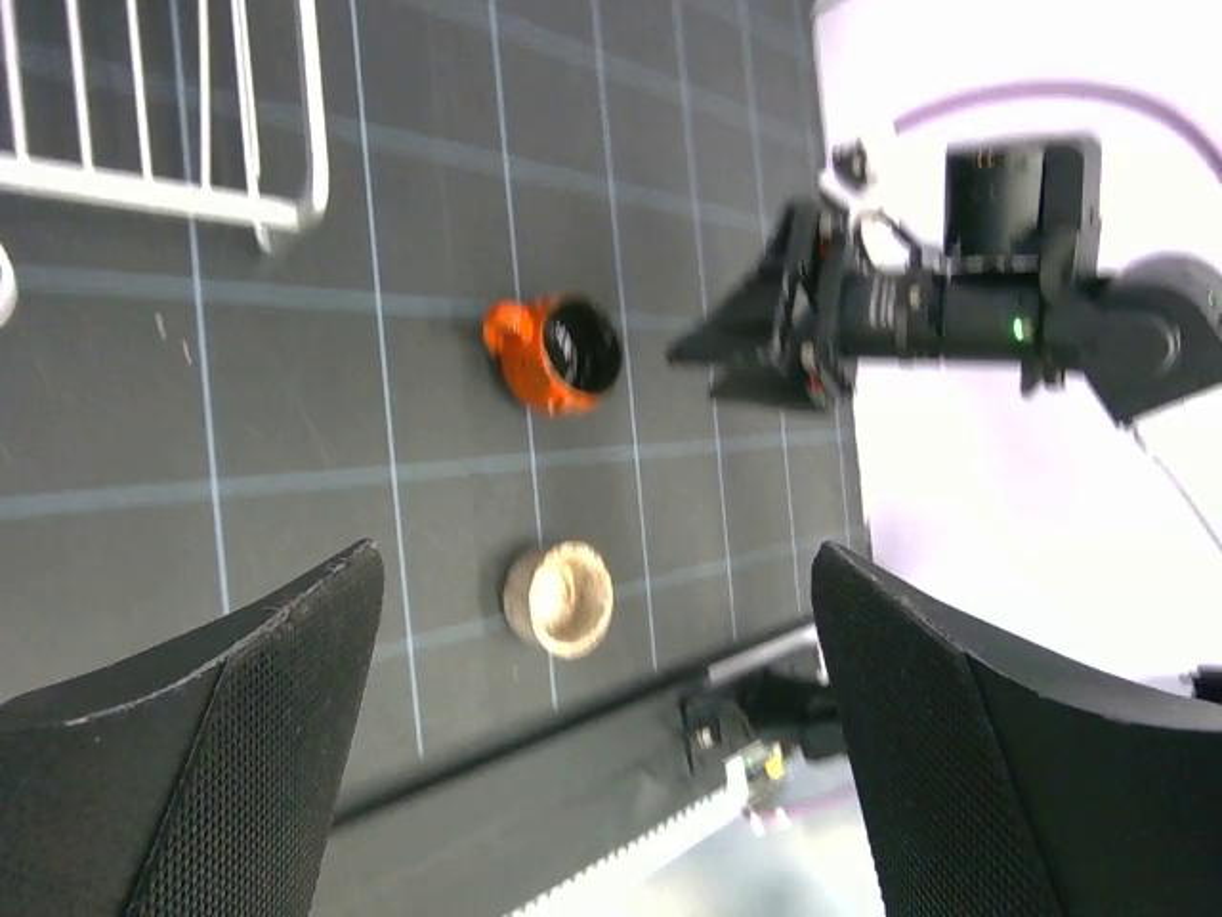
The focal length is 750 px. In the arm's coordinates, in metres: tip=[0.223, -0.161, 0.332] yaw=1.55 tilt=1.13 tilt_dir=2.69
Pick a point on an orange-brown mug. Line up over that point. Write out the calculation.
Orange-brown mug: pixel (558, 348)
Going straight down, the gripper lands at: (187, 538)
Offset right in the picture ≈ 0.228 m
Offset up in the picture ≈ 0.132 m
Picture right, in the arm's axes = (cos(yaw), sin(yaw)) = (cos(1.55), sin(1.55)) = (0.021, 1.000)
Picture up, in the arm's axes = (-sin(yaw), cos(yaw)) = (-1.000, 0.021)
Move = offset right × picture right + offset up × picture up = 0.228 × (0.021, 1.000) + 0.132 × (-1.000, 0.021) = (-0.127, 0.231) m
New position = tip + move = (0.223, -0.161) + (-0.127, 0.231) = (0.096, 0.070) m
Length of the move = √((-0.127)² + 0.231²) = 0.264 m
Lined up to begin with (within 0.02 m)? 0.264 ≥ 0.02, so no
